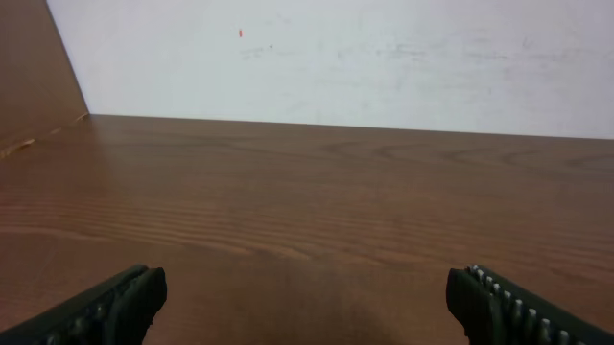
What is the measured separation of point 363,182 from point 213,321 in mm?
268

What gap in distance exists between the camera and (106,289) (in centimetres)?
7.2

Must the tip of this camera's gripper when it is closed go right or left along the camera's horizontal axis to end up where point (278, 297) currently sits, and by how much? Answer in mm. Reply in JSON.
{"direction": "left", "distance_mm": 27}

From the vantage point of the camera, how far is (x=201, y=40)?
1.838ft

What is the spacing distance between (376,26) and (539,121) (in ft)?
1.154

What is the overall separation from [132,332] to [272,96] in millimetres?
555

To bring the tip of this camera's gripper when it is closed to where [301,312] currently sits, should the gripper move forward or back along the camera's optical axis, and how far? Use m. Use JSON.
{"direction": "forward", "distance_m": 0.176}

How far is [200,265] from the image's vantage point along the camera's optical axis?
0.314m

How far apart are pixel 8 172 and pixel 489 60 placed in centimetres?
78.8

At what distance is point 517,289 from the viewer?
74 millimetres

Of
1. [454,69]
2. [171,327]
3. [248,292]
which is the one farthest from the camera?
[454,69]

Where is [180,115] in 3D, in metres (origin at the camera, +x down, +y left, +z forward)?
(-0.119, 0.266, 0.642)

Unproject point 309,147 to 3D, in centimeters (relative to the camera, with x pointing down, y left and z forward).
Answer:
(-4.5, 0.0, 54.0)

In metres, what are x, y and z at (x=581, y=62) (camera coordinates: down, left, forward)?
(-0.184, -0.455, 0.515)

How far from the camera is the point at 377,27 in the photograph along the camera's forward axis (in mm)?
520

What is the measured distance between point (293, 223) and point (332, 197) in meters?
0.072

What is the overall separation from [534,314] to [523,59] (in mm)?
598

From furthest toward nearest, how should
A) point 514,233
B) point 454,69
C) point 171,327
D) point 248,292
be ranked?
point 454,69 → point 514,233 → point 248,292 → point 171,327

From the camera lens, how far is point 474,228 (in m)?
0.366

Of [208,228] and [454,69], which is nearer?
[208,228]

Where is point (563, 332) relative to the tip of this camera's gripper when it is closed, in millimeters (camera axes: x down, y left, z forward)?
(-3, -50, -36)

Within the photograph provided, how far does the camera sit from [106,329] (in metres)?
0.067

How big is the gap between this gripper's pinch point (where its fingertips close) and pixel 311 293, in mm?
209

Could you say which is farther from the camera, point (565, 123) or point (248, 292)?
point (565, 123)

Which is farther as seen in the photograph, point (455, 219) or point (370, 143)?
point (370, 143)

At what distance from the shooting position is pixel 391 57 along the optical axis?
0.541 m

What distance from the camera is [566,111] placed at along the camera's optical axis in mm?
558
